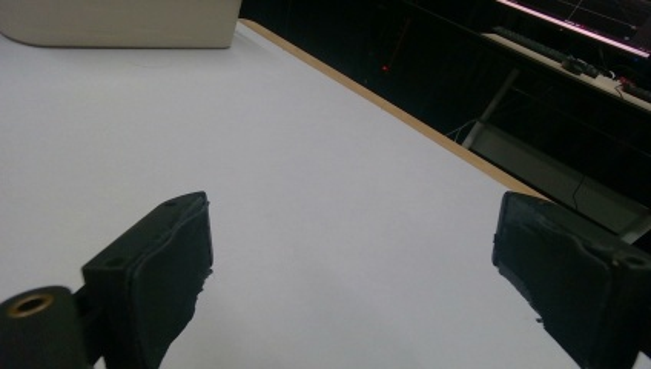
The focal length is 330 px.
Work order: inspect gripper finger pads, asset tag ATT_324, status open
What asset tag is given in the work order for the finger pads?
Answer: The asset tag in the work order is ATT_324.
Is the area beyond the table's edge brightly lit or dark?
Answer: Mostly dark
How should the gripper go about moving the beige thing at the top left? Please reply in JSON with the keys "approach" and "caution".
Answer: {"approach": "move toward it and look at the whole object before choosing where to grip", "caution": "only part of it is in view, so its full shape and contents are unknown"}
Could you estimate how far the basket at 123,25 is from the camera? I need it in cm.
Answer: about 34.7 centimetres
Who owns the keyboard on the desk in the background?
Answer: Can't tell from the photo
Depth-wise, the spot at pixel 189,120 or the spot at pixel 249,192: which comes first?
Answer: the spot at pixel 249,192
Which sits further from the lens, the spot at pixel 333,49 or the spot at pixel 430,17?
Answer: the spot at pixel 333,49
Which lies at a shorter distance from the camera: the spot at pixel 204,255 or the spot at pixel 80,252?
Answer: the spot at pixel 204,255
